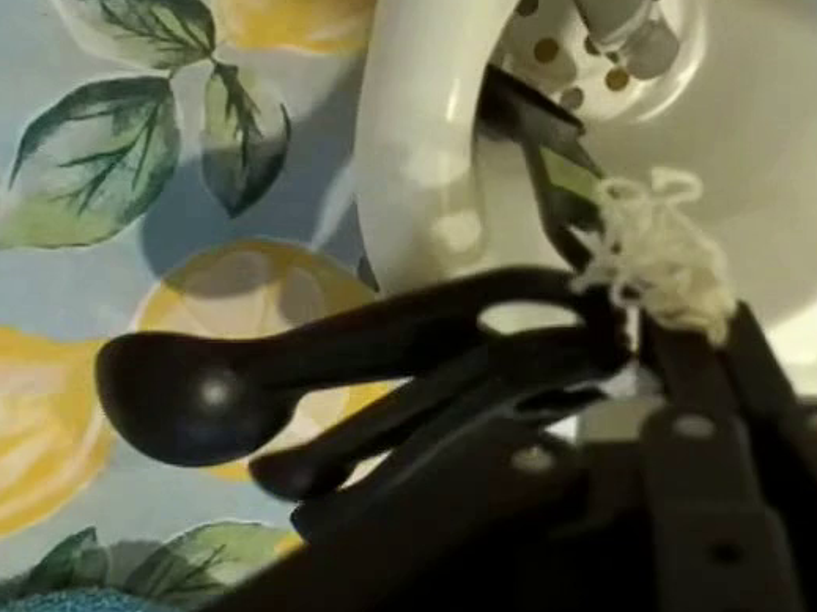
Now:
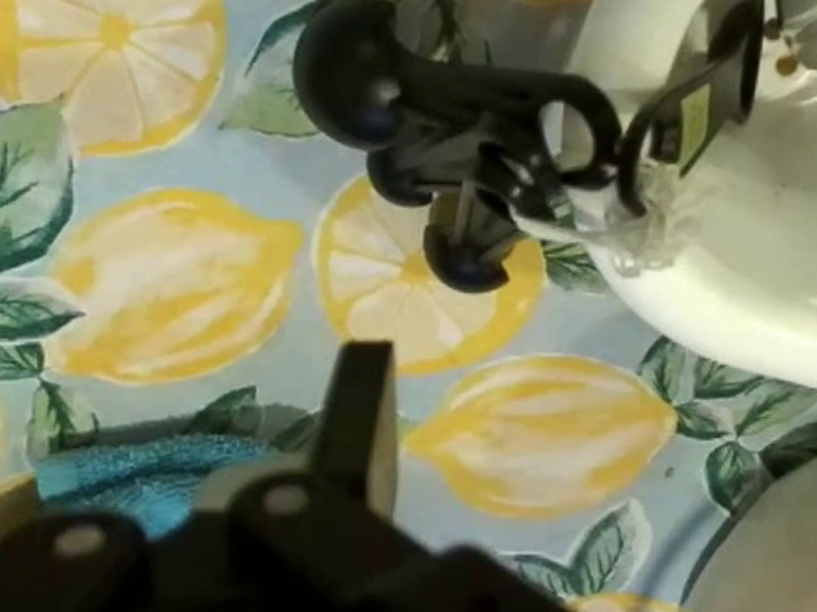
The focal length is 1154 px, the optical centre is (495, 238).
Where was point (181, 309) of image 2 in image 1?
out of view
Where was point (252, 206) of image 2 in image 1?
[49, 331]
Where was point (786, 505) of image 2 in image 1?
hidden
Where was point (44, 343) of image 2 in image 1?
out of view
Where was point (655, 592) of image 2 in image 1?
out of view
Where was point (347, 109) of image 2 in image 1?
moved
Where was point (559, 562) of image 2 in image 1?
out of view
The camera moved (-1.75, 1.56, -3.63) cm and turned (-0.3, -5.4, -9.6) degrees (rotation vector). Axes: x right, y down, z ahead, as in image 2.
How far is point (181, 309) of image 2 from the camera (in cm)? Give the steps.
Same point in image 1: out of view, so can't triangulate
Depth by eye ≈ 37.2 cm
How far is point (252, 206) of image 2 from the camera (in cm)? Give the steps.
Same point in image 1: (49, 331)
Lens distortion: small
Corrected for the turn = (49, 331) rotated by (0.3, 5.4, 9.6) degrees = (161, 258)
Shift in x = 161 - 252 = -91 px
Pixels from centre = 161 - 495 = -334 px
Depth = (focal length * move right - pixels from centre * move ahead) / shift = (1154 * (-1.75) - (-334) * (-3.63)) / (-91) = (-2019.5 - 1212.42) / (-91) = -3231.92 / (-91) = 35.5 cm
